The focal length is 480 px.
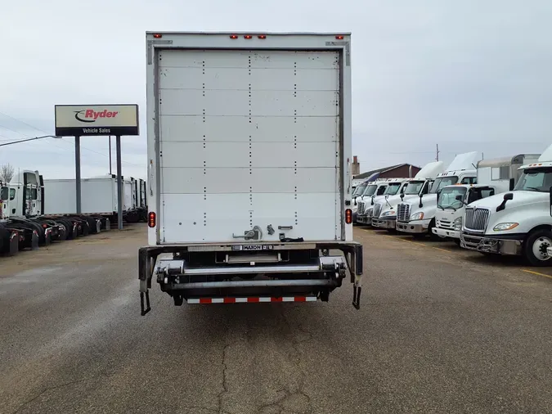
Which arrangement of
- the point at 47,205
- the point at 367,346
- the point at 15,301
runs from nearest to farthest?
the point at 367,346, the point at 15,301, the point at 47,205

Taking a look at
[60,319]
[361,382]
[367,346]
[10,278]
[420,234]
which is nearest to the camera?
[361,382]

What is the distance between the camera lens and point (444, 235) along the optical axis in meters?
16.1

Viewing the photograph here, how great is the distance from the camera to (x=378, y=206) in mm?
23844

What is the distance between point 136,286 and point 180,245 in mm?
4337

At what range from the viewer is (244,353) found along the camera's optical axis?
532 cm

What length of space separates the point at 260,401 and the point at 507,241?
9.42 m

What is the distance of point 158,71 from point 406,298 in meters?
5.31

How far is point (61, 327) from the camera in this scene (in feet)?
21.3

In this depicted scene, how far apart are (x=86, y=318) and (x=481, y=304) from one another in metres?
6.00

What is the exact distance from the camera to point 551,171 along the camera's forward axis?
12.0m

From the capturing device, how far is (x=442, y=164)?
24828 mm

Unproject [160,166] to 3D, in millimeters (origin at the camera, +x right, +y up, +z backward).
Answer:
(-1371, 481, -5730)

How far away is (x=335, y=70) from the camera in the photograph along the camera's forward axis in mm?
5906

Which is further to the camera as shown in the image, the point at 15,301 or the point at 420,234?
the point at 420,234

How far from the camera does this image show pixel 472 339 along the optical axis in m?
5.66

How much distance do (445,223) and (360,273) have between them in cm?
1156

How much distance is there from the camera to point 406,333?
5961mm

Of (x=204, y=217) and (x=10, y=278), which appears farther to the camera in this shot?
(x=10, y=278)

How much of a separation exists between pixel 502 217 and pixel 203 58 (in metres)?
9.09

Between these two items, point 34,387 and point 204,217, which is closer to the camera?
point 34,387

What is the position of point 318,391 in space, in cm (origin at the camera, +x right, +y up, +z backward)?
(37, -162, -422)

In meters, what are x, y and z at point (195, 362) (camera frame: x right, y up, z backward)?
(-0.84, -1.62, -5.03)
